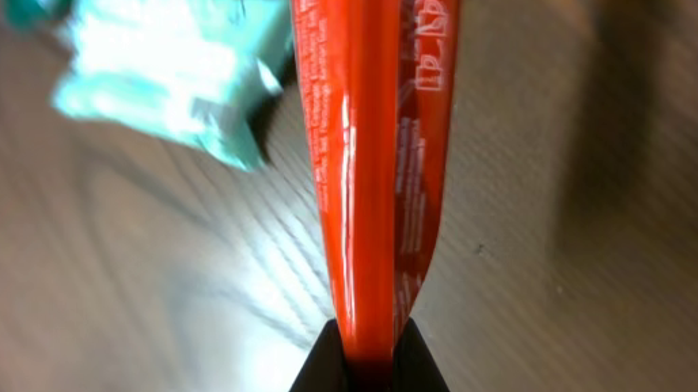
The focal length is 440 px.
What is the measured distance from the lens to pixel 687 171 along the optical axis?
162mm

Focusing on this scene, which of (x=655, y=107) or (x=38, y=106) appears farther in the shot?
(x=38, y=106)

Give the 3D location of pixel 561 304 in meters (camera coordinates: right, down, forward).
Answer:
(0.088, 0.045, 0.177)

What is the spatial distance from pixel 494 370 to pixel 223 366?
13.5cm

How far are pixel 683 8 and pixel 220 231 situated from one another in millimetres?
222

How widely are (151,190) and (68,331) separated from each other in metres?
0.103

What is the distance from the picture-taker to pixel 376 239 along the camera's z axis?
7.0cm

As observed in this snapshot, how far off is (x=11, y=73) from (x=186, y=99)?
0.498ft

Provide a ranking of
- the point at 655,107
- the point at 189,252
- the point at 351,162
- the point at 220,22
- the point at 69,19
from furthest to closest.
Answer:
1. the point at 69,19
2. the point at 189,252
3. the point at 220,22
4. the point at 655,107
5. the point at 351,162

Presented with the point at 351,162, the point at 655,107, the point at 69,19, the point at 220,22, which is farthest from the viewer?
the point at 69,19

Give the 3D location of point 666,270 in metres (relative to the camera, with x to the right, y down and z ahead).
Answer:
(0.123, 0.029, 0.165)

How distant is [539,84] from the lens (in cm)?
17.8

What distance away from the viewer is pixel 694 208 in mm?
161

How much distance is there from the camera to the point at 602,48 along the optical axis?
17.0 centimetres

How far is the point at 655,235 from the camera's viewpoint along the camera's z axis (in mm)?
166

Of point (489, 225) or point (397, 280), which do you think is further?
point (489, 225)

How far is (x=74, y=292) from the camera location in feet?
0.851

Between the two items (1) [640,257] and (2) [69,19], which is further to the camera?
(2) [69,19]

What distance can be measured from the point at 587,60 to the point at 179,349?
23.9cm

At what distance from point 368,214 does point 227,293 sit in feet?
0.578

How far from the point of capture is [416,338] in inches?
3.35

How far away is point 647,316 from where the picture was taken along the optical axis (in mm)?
167

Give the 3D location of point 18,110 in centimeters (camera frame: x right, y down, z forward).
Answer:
(-19.7, -5.1, 26.9)
